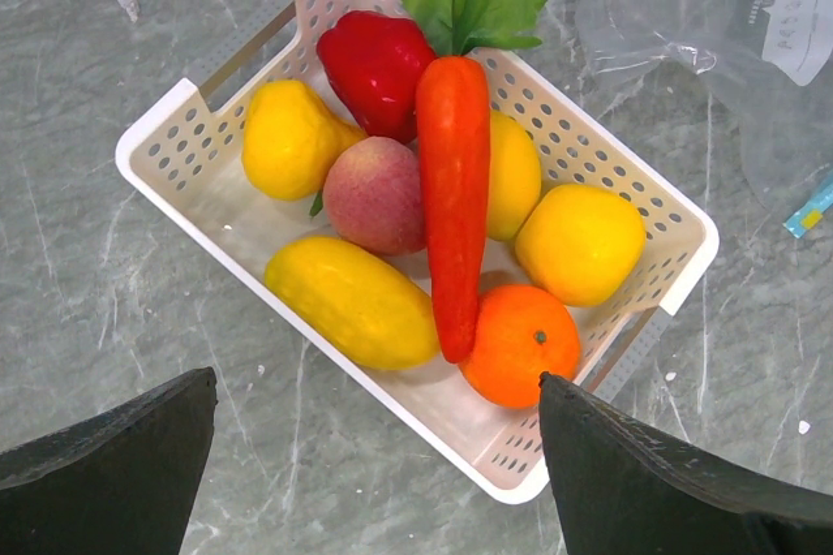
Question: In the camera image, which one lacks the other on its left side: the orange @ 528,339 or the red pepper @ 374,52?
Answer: the red pepper

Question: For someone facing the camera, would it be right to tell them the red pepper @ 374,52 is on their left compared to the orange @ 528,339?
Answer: no

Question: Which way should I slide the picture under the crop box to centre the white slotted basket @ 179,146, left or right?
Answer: right

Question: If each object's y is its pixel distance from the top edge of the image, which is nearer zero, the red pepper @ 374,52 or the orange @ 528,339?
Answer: the red pepper

